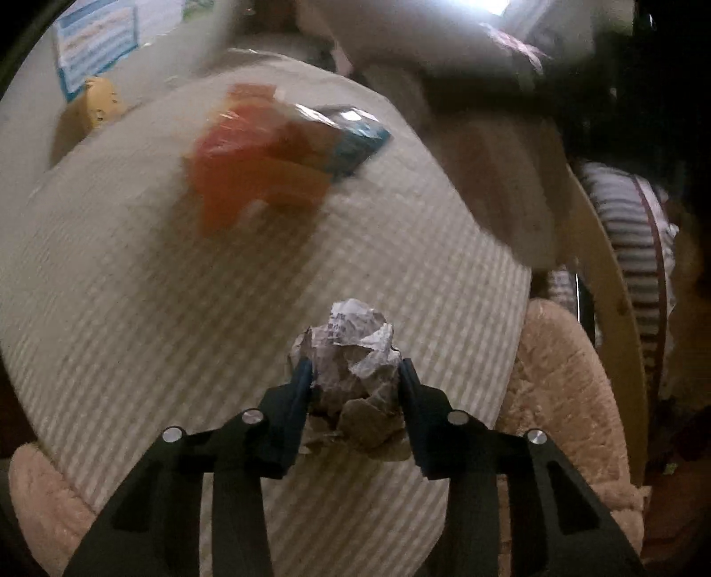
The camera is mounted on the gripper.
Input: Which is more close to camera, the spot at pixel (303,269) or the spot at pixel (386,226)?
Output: Pretty sure it's the spot at pixel (303,269).
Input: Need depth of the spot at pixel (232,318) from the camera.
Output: The camera is 15.6 cm from the spot at pixel (232,318).
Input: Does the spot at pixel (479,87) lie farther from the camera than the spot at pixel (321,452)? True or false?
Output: False.
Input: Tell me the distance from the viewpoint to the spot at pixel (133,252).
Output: Around 14.8 cm.
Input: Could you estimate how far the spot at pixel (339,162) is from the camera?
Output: Looks like 16.2 cm.
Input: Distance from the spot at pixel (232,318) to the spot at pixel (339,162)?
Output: That's roughly 12.1 cm.
